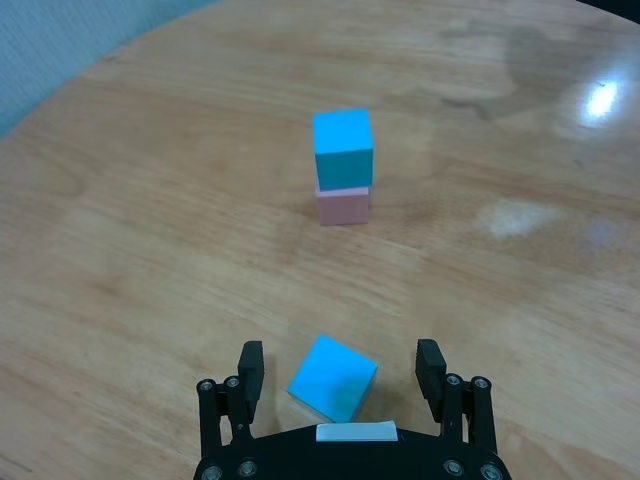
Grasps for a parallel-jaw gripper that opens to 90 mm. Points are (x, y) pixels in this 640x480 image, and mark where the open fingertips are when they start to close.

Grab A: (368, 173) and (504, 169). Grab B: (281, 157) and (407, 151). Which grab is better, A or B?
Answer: B

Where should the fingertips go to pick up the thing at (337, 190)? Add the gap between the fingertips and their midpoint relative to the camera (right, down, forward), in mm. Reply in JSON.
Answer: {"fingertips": [[297, 175], [390, 169]], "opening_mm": 54, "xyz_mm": [16, -42, 229]}

